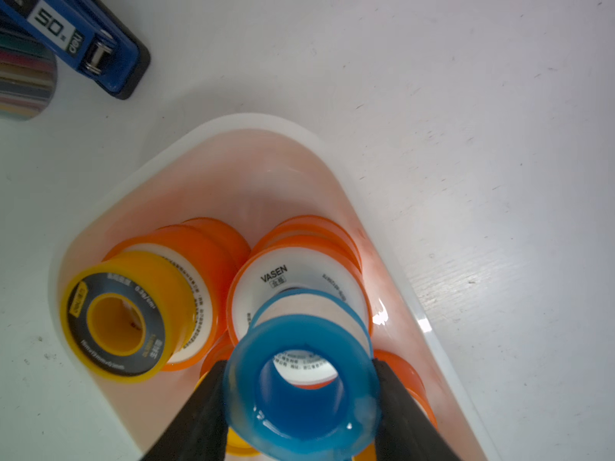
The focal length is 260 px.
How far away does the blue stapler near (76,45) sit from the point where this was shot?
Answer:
13.4 cm
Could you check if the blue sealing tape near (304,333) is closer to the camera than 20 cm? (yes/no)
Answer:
Yes
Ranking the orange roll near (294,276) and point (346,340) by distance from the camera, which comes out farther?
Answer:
The orange roll near (294,276)
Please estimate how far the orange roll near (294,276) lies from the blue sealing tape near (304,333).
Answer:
4.3 cm
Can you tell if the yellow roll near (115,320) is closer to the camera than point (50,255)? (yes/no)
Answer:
Yes
